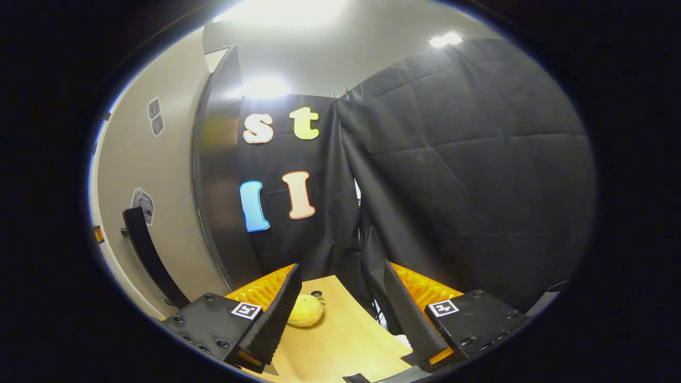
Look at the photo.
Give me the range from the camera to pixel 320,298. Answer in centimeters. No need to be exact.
59 cm.
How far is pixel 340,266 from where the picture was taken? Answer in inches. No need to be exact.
39 in.
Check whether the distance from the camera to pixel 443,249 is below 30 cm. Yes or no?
No.
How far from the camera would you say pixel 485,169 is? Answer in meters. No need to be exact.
0.36 m.
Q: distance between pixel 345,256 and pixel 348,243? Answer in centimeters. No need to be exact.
10 cm.
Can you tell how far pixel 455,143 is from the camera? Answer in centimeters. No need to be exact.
44 cm.
